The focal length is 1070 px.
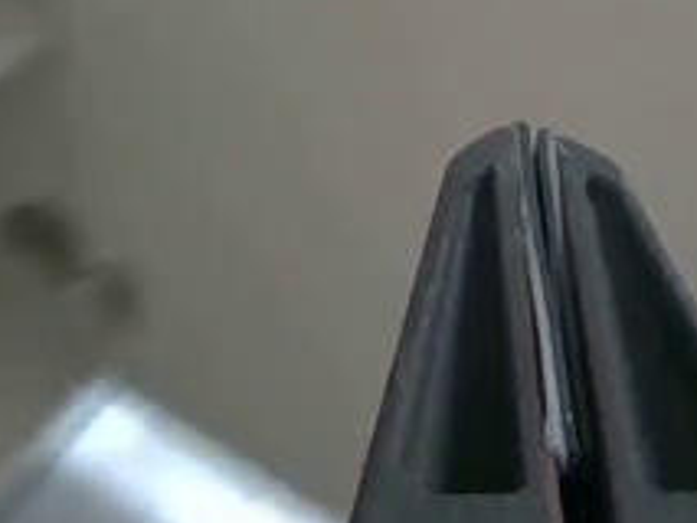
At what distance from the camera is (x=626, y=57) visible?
1.229ft

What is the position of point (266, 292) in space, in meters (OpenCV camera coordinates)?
(-0.041, 0.016, 0.562)

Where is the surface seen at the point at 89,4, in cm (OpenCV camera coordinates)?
(-11.5, -11.7, 49.0)

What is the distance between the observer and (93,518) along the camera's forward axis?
30.44 inches

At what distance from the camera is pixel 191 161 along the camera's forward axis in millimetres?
523

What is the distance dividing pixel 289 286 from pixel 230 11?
153 millimetres

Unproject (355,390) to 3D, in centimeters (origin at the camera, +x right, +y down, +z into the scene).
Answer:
(0.5, 7.0, 58.7)

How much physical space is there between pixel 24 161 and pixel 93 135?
65mm

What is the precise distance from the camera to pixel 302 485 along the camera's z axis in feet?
2.231

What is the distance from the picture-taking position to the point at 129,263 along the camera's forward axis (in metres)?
0.602

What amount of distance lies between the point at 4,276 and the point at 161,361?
4.69 inches

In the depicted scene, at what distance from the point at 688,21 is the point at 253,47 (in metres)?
0.191

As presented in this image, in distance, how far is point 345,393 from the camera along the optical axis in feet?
1.941

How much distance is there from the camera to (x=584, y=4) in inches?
14.55

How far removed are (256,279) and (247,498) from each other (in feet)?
0.969

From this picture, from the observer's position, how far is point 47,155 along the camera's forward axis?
0.575m

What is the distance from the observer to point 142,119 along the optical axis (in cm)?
52.2
